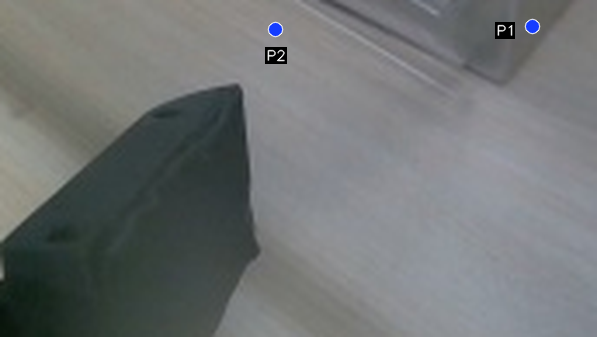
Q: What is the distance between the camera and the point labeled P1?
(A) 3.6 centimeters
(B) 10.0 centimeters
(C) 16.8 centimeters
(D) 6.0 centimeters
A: (C) 16.8 centimeters
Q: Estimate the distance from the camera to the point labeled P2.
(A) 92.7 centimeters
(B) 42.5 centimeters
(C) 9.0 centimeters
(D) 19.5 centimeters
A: (D) 19.5 centimeters
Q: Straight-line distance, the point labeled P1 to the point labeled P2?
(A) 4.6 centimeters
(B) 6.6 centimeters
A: (B) 6.6 centimeters
